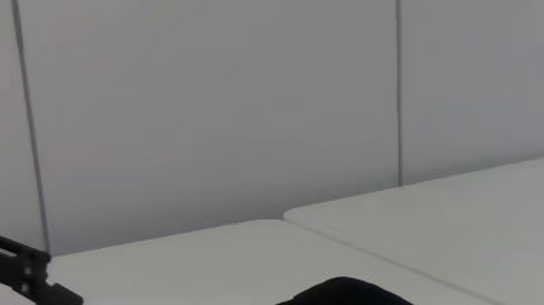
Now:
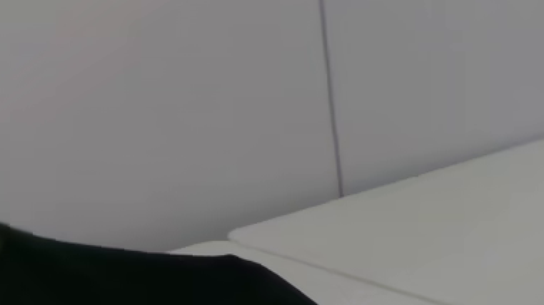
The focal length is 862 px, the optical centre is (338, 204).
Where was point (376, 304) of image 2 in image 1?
[432, 298]
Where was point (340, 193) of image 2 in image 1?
[399, 181]
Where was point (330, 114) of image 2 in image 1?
[396, 101]
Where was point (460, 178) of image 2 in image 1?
[523, 177]
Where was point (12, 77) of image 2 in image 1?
[85, 37]
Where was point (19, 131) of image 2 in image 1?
[88, 92]
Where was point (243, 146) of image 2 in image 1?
[306, 125]
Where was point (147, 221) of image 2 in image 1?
[205, 193]
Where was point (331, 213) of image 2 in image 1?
[390, 201]
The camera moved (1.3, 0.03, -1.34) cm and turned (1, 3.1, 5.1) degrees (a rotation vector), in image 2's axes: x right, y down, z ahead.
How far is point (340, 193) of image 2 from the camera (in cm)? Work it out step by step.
In image 1: (399, 181)
Lens distortion: small
Without the rotation = (399, 181) rotated by (-1, -3.1, -5.1) degrees = (351, 193)
Parallax in x = 351 − 340 = 11 px
Pixels from centre = 351 − 338 = 13 px
Depth = (focal length × move right − pixels from centre × move ahead) ÷ parallax = (862 × 1.3 − 13 × (-1.34)) ÷ 11 = (1120.6 − (-17.42)) ÷ 11 = 1138.02 ÷ 11 = 103.5 cm
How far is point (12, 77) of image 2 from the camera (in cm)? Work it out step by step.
In image 1: (85, 37)
Lens distortion: small
Without the rotation = (85, 37) rotated by (-1, -3.1, -5.1) degrees = (21, 75)
Parallax in x = 21 − 12 = 9 px, too small to triangulate
Depth ≈ 79.4 cm
